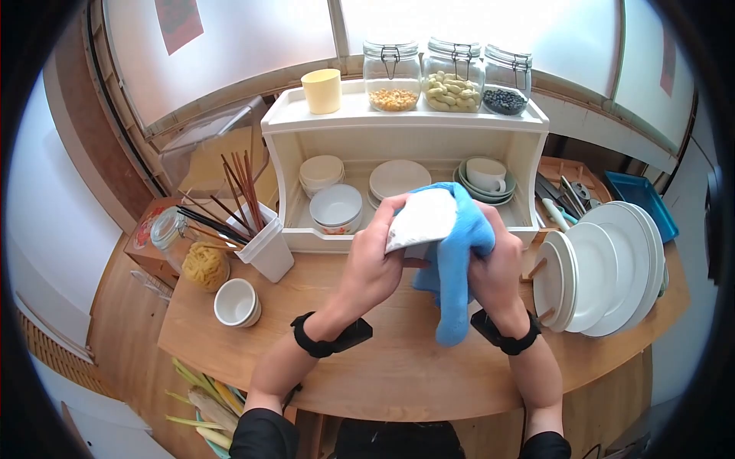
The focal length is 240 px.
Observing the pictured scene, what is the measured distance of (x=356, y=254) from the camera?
242mm

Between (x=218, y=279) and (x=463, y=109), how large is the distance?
62.0cm

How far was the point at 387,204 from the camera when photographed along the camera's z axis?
0.822ft

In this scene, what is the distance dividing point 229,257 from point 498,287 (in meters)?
0.56

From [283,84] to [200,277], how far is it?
515mm

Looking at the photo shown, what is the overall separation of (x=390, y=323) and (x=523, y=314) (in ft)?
0.80

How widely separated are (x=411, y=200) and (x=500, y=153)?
48.2 centimetres

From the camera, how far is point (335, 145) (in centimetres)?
60.4

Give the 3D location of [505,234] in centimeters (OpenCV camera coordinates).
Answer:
(14.7, 0.8, 21.4)

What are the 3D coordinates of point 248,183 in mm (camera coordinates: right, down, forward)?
(-219, -82, 399)

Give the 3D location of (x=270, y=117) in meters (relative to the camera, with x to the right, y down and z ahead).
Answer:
(-0.186, -0.214, 0.399)

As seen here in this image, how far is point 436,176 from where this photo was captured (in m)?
0.61

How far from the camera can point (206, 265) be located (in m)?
0.42

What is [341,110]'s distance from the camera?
42.0 centimetres

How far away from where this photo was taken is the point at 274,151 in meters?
0.44

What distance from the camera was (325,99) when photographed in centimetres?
39.4

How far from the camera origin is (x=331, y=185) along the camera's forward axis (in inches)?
21.31
